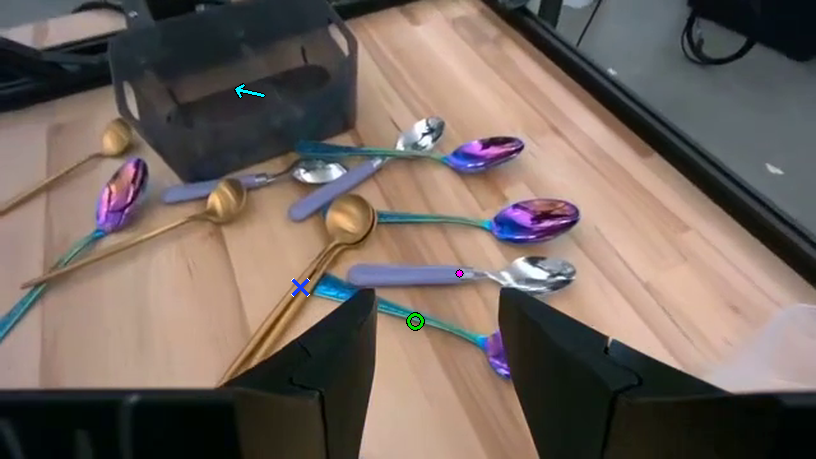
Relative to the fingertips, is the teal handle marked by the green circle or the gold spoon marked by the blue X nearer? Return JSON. {"result": "teal handle"}
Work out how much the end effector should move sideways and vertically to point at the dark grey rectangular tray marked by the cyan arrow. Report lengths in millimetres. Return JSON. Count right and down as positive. {"right_mm": -193, "down_mm": -43}
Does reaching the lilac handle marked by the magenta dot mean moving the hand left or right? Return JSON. {"result": "right"}
